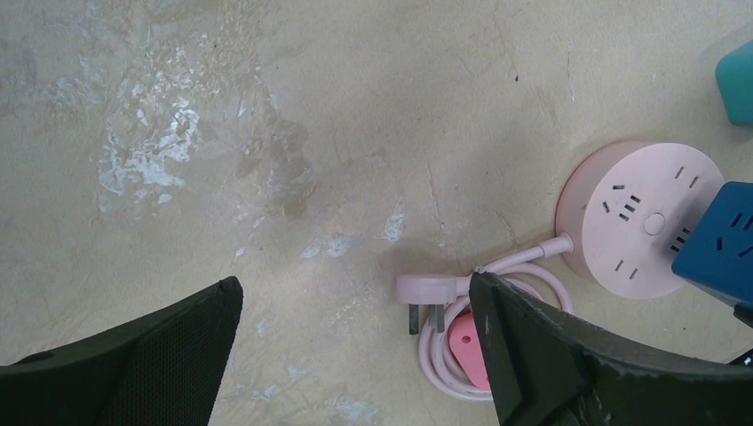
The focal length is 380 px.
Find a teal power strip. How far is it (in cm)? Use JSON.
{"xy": [735, 64], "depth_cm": 23.7}
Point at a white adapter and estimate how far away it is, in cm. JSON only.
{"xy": [641, 188], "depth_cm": 22.7}
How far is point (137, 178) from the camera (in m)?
0.22
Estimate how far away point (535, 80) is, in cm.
23.4
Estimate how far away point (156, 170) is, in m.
0.22
